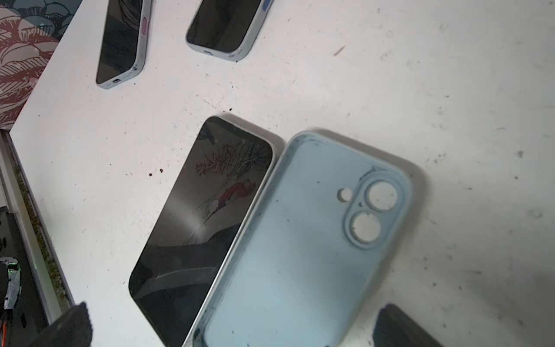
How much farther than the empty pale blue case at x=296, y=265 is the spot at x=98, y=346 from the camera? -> Around 53mm, I think.
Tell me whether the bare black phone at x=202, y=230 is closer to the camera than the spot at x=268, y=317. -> Nope
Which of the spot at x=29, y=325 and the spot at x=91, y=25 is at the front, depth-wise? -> The spot at x=29, y=325 sits closer.
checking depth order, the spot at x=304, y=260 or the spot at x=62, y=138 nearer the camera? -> That's the spot at x=304, y=260.
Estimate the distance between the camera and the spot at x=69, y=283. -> 263mm, roughly.
